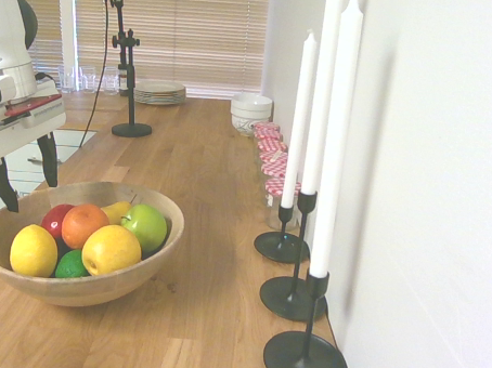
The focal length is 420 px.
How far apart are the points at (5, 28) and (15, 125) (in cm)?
14.3
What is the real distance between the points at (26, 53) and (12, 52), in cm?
2.7
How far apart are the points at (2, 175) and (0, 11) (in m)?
0.24
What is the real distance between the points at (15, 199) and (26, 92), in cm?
17.0
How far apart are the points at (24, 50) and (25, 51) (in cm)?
0.3
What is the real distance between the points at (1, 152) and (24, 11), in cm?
24.1
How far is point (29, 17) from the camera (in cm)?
69.7
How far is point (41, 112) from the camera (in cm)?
68.6
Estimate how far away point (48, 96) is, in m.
0.70
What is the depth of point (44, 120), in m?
0.69
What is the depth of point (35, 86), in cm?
64.1
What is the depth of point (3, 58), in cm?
58.8
